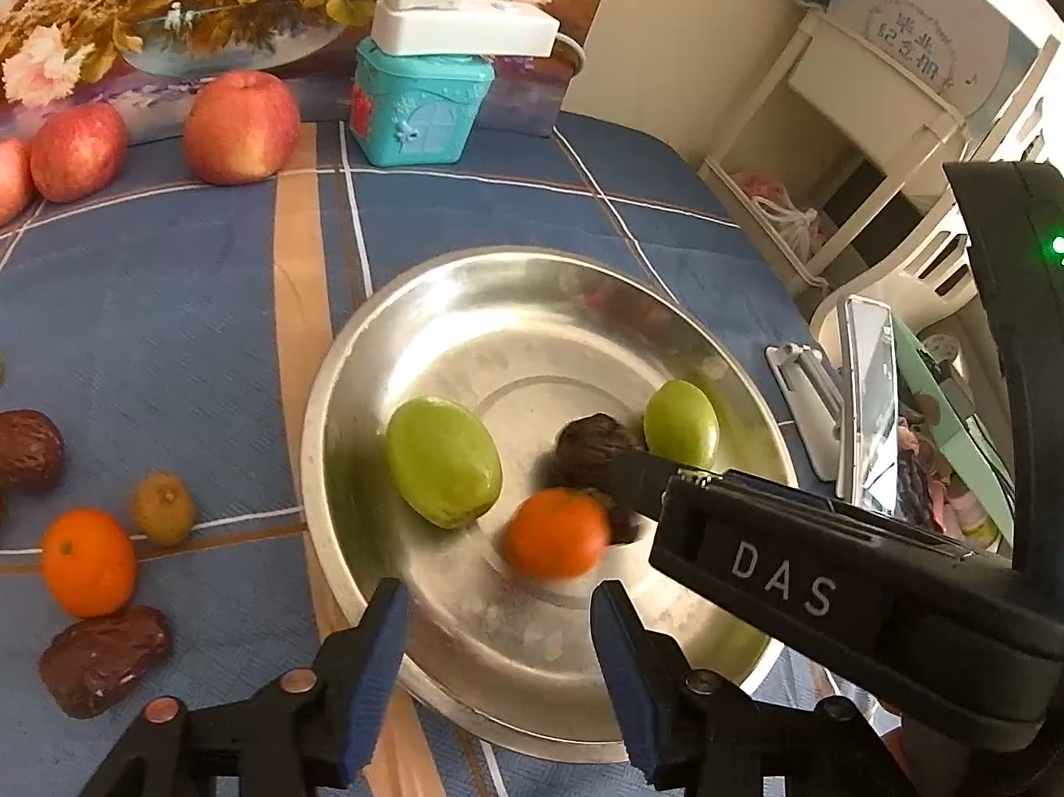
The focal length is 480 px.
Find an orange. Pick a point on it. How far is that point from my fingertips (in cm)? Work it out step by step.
Where the fingertips would meet: pixel (493, 587), depth ≈ 13.1 cm
Orange: pixel (558, 535), depth ≈ 17.1 cm
Forward = object depth - fingertip depth = 17.1 - 13.1 = 4.0 cm
Right of the fingertips ≈ 2.3 cm
Down from the fingertips ≈ -0.8 cm
Total distance = √(forward² + right² + down²) = √(4.0² + 2.3² + (-0.8)²) = 4.7 cm
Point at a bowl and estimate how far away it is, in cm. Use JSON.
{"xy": [536, 338], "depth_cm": 24.0}
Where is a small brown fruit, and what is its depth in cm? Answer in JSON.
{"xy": [164, 511], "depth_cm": 13.6}
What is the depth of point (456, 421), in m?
0.170
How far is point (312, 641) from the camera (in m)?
0.153
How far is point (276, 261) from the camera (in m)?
0.206
